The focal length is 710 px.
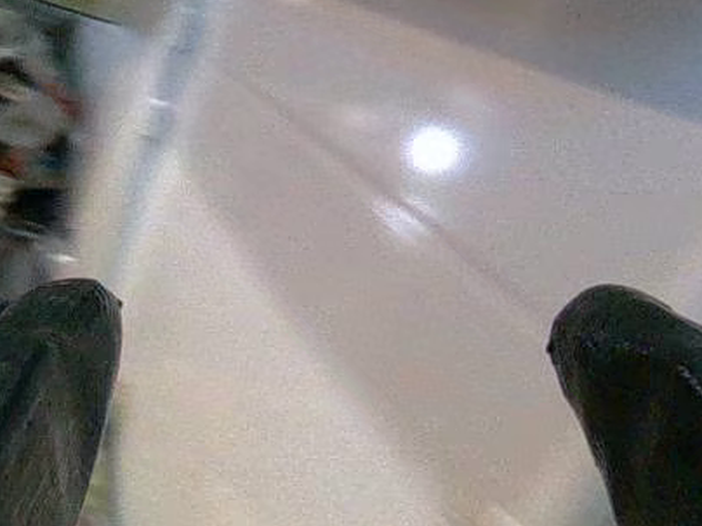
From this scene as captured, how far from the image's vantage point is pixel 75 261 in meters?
0.729

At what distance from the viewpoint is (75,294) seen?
3.49 inches

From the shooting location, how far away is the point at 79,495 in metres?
0.083

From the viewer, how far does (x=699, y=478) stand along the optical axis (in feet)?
0.245

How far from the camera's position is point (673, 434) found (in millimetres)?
77

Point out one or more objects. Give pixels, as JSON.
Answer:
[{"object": "door", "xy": [426, 295]}]

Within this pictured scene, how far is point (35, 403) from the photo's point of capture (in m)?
0.065

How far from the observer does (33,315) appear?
0.079 metres
